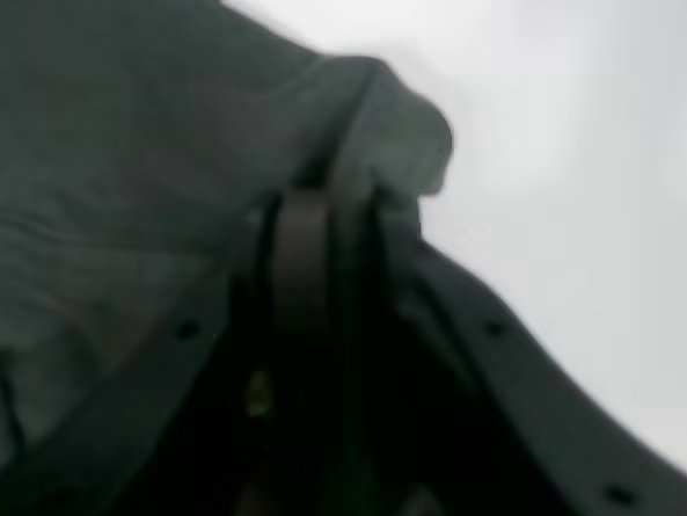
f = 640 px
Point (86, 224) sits 130 mm from the camera.
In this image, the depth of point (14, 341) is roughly 130 mm.
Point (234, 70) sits 128 mm from the camera.
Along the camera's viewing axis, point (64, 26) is 133 mm out.
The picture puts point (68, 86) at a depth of 132 mm.
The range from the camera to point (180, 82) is 130 mm.
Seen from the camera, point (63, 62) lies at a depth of 132 mm.
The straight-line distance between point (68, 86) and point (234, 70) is 35 mm.
